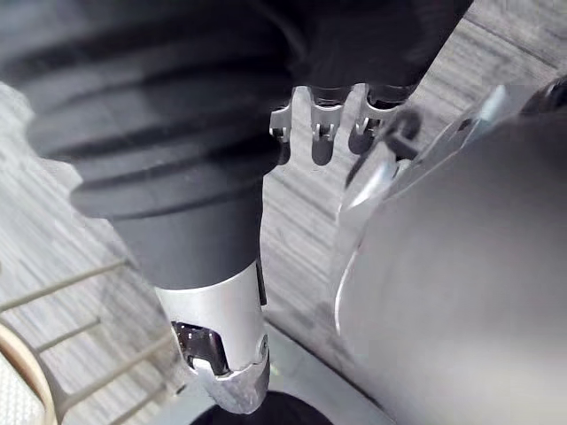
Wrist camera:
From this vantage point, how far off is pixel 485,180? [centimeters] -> About 14.1 centimeters.
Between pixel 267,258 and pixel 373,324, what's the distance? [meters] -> My estimate is 0.565 meters.
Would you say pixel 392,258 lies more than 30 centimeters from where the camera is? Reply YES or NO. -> NO
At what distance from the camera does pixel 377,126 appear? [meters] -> It's roughly 0.154 meters from the lens.
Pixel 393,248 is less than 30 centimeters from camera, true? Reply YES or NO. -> YES
